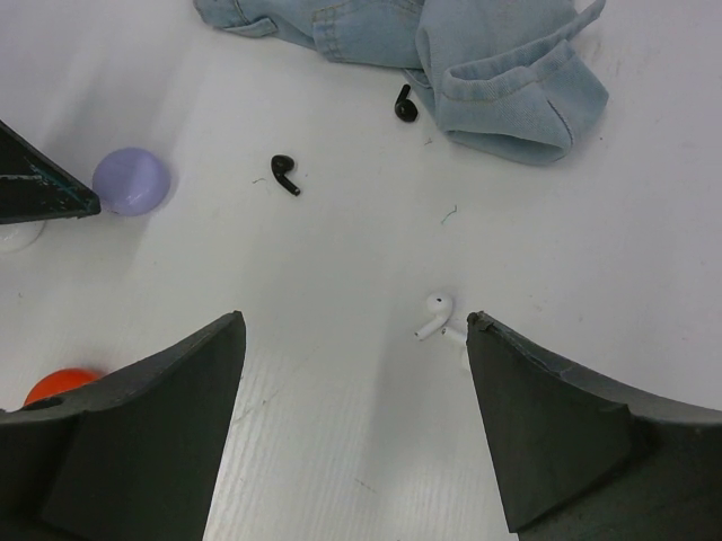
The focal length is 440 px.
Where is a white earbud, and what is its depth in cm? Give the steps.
Pixel: (440, 303)
Opposite edges: (429, 335), (443, 294)
Span in the image = √((443 - 429)² + (335 - 294)²) = 43 px
True span ≈ 2.7 cm
Distance from the camera = focal length · true span / span in the image = 440 · 2.7 / 43 = 27.6 cm
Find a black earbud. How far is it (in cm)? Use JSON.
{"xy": [407, 112], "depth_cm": 31.6}
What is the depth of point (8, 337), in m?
0.283
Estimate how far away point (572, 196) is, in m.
0.297
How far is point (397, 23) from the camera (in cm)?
30.6
